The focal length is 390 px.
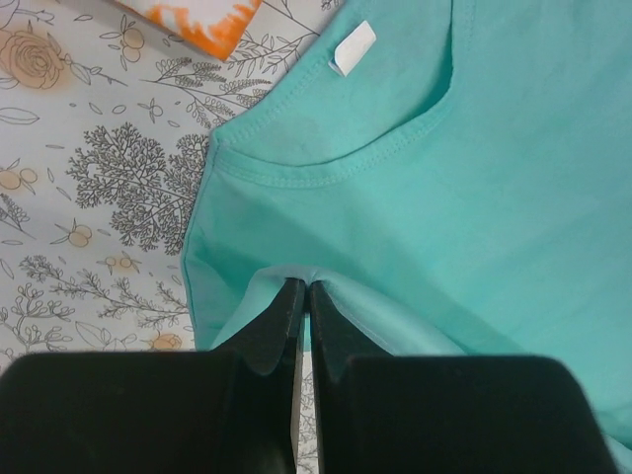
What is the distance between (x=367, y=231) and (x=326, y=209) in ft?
0.111

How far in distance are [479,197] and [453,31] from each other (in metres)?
0.108

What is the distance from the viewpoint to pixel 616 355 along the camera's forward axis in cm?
35.7

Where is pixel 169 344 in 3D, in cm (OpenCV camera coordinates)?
(-9.8, 7.3, 27.3)

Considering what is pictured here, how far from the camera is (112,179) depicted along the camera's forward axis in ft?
0.738

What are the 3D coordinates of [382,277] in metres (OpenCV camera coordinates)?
(0.054, 0.027, 0.280)

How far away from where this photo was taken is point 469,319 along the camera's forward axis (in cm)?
31.0

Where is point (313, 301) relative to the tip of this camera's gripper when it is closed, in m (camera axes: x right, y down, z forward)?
(0.003, 0.000, -0.033)

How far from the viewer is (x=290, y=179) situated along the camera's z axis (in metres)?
0.242

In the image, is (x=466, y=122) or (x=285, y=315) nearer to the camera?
(x=285, y=315)

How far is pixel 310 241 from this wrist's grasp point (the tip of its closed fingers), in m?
0.113

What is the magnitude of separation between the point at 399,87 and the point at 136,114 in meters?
0.153

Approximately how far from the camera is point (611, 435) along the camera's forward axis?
40.1 cm

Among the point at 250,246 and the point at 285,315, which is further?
the point at 250,246

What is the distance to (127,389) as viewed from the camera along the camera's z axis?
0.032 m

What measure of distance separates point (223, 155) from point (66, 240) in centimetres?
11.0

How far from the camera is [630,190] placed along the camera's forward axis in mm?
287

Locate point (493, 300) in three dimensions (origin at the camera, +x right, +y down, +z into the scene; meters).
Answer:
(0.148, 0.048, 0.307)

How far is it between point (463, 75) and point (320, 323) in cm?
20.5

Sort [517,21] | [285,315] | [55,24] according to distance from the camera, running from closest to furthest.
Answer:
1. [285,315]
2. [55,24]
3. [517,21]

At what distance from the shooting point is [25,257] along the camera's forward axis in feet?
0.767

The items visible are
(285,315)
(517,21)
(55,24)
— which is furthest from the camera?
(517,21)

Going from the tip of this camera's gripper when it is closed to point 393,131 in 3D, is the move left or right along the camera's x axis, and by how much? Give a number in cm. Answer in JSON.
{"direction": "right", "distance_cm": 5.4}

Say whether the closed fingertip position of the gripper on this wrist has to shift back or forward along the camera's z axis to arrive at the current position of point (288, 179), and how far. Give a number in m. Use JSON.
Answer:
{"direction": "forward", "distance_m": 0.093}

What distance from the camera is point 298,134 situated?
233mm

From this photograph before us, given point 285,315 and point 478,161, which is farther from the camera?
point 478,161

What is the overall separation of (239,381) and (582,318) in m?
0.386
